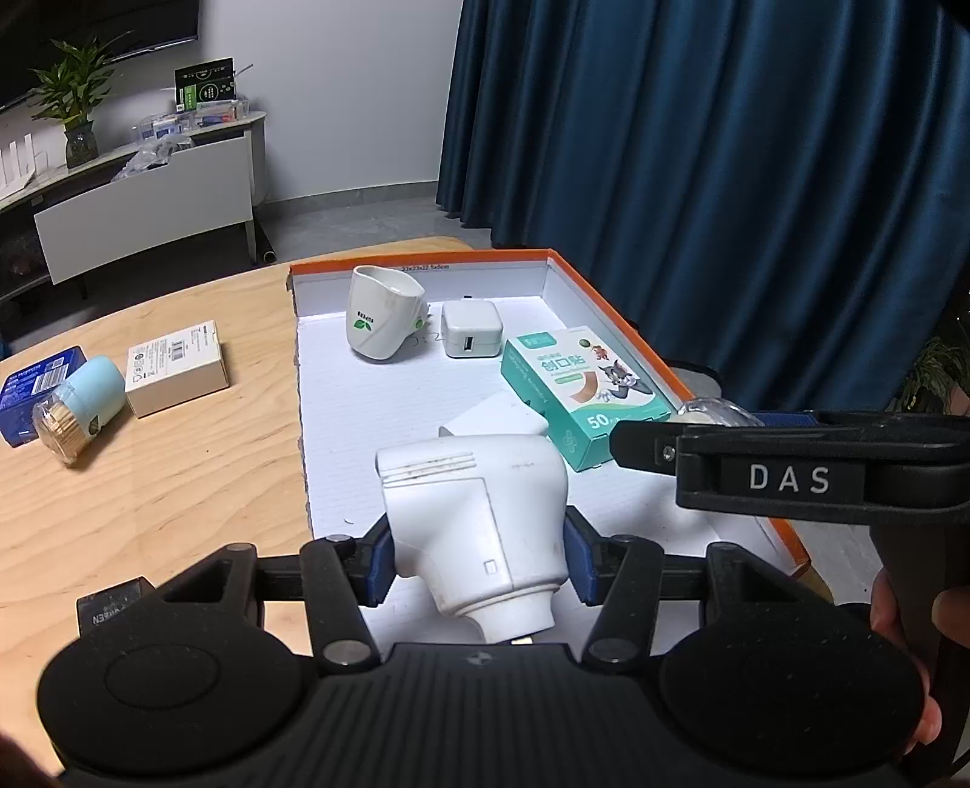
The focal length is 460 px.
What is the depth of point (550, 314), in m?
0.394
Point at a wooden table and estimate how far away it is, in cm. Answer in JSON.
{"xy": [152, 473], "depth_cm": 22.3}
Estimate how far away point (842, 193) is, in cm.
56.2
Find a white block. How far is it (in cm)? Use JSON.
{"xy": [495, 419], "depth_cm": 25.3}
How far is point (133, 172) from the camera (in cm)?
71.7
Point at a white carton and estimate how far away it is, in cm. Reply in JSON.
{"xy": [176, 367], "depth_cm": 25.5}
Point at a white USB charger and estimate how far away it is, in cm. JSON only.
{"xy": [471, 329], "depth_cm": 31.6}
